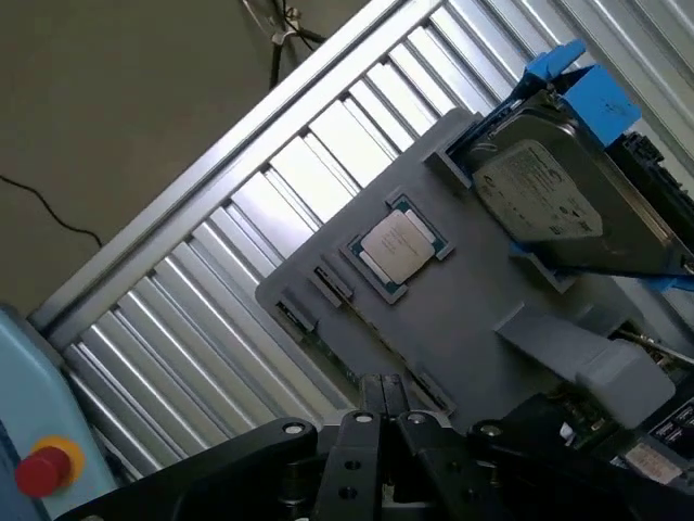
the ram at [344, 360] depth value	323 mm
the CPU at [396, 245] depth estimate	301 mm
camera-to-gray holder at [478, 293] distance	317 mm
